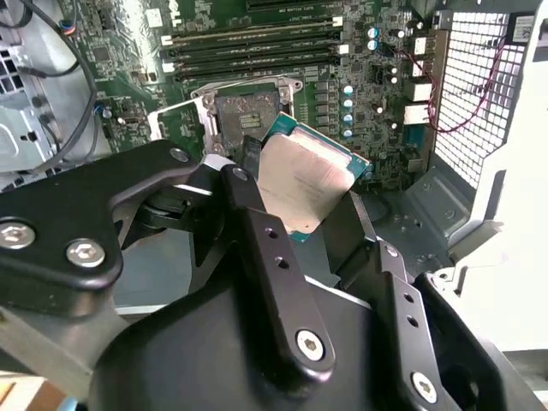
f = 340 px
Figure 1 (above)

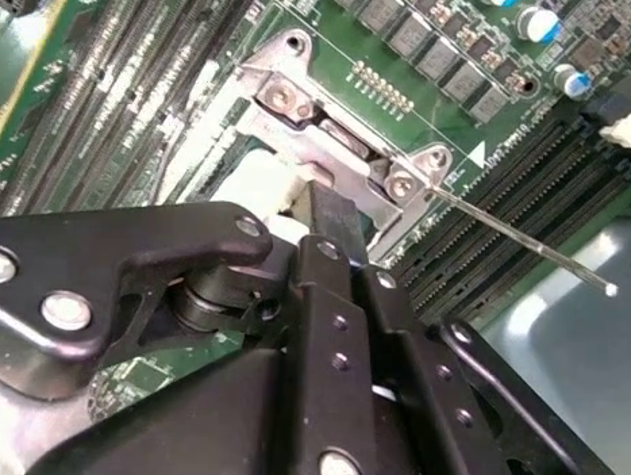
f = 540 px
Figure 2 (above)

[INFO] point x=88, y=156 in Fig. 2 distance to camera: 0.163m
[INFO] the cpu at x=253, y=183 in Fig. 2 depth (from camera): 0.164m
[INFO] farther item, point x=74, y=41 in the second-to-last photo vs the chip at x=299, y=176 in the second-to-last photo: point x=74, y=41 in the second-to-last photo
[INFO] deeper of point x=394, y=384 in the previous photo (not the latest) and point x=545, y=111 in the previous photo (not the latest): point x=545, y=111 in the previous photo (not the latest)
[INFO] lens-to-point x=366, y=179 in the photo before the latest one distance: 0.356m
